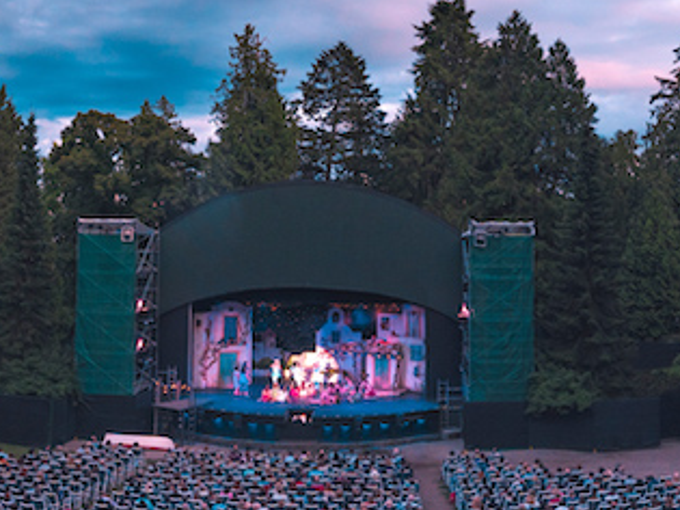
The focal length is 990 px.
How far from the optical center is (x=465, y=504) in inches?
909

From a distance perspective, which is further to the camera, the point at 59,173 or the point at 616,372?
the point at 59,173

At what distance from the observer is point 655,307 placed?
49.9m

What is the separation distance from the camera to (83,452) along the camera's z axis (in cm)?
2817

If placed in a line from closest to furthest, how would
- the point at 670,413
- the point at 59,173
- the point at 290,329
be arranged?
the point at 670,413, the point at 290,329, the point at 59,173

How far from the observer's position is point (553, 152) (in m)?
48.1

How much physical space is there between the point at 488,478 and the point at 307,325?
1921 cm

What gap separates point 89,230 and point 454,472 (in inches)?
690

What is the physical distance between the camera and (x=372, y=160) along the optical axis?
3010 inches

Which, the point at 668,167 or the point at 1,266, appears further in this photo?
the point at 668,167

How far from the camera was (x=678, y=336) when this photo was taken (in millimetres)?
51571

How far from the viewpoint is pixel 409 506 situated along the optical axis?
21.2 m

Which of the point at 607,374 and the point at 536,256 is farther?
the point at 536,256

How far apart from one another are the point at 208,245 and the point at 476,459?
15842 millimetres

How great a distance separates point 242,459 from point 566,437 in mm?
12501

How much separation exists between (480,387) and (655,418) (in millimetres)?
6072

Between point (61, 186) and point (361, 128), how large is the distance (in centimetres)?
2692

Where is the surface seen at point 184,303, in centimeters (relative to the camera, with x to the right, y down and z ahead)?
(-632, 197, 3976)

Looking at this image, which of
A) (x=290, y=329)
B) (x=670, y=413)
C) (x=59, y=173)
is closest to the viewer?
(x=670, y=413)

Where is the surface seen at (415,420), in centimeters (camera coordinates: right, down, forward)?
(279, 616, 3701)

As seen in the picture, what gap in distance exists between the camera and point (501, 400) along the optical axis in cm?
3609

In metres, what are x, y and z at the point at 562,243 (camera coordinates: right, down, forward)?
(8.32, -0.43, 38.11)

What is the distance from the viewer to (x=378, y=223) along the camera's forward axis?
3986 cm
